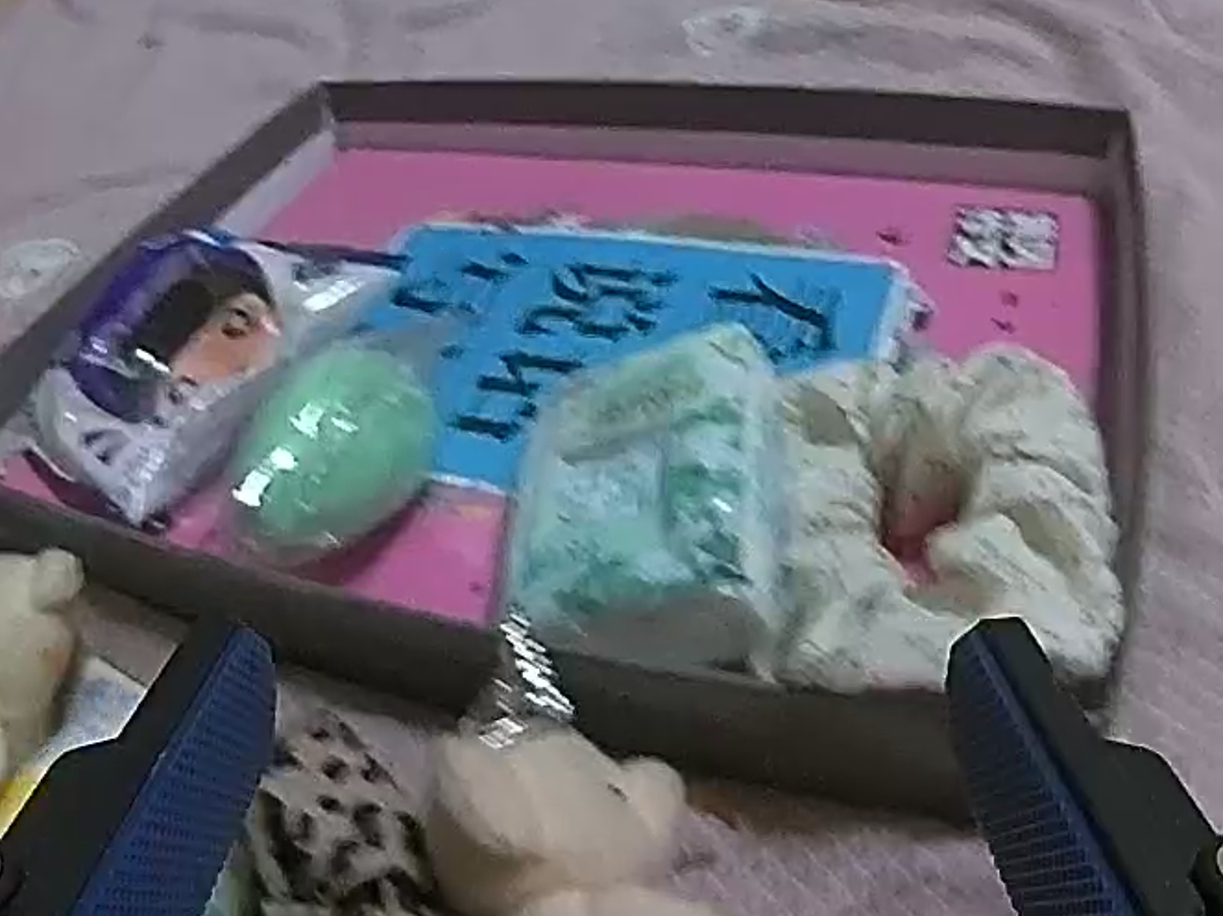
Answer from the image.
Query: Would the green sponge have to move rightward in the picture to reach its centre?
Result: yes
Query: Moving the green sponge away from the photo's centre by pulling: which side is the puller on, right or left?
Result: left
